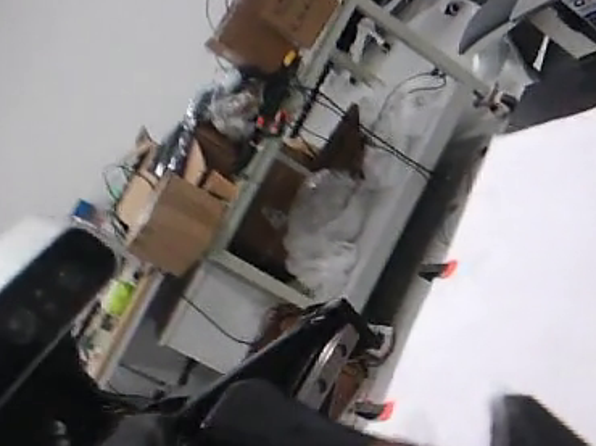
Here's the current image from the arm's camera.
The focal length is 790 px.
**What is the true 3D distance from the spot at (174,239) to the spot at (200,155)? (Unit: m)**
roughly 0.249 m

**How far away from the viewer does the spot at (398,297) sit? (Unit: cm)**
Somewhere near 252.4 cm.

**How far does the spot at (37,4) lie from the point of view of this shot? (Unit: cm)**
Roughly 335.6 cm from the viewpoint.

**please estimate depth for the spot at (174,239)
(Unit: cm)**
About 224.6 cm from the camera.

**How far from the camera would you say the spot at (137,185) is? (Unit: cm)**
Somewhere near 298.4 cm.

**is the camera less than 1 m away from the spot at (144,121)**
no

